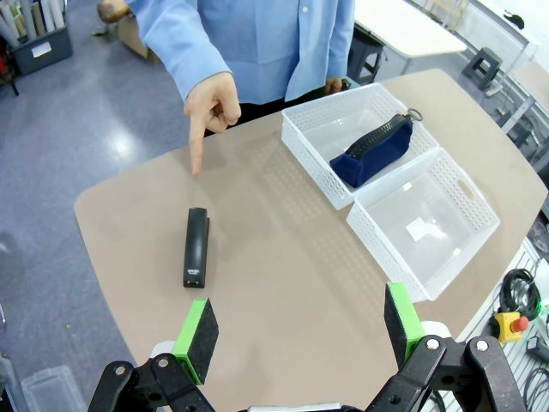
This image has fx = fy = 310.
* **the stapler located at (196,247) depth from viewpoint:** 43.9 centimetres
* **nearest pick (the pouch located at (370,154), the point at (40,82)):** the pouch located at (370,154)
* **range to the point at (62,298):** 117.2 centimetres
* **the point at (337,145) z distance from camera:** 64.6 centimetres
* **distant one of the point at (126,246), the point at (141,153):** the point at (141,153)
